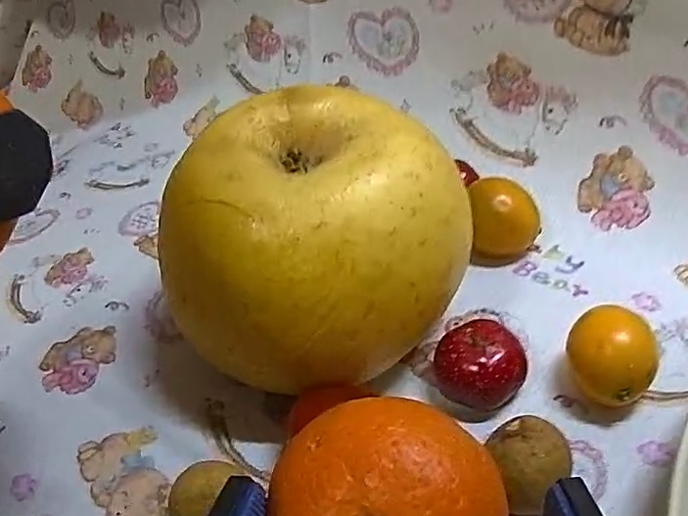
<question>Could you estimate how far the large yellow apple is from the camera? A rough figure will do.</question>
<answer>131 mm.</answer>
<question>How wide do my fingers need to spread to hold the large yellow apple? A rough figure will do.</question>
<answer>82 mm.</answer>
